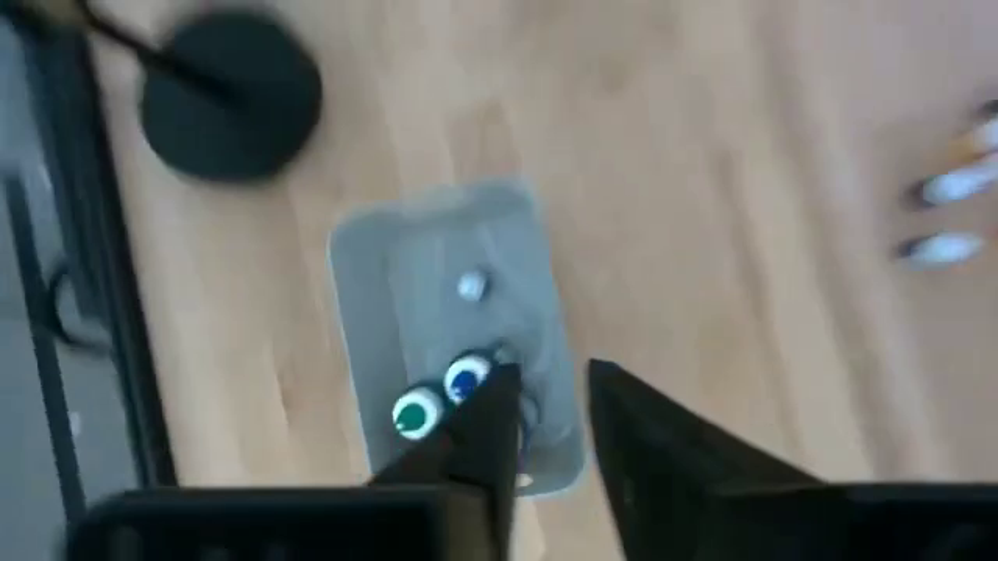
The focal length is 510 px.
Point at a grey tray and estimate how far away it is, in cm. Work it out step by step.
Position in the image: (407, 243)
Opposite edges: (351, 369), (564, 326)
Size in the image = √((564 - 351)² + (369 - 326)²) = 217 px
Physical size ≈ 15.5 cm
Depth = focal length × physical size / size in the image = 510 × 15.5 / 217 = 36.4 cm
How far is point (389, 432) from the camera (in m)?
0.34
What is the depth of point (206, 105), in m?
0.40
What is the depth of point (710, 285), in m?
0.36
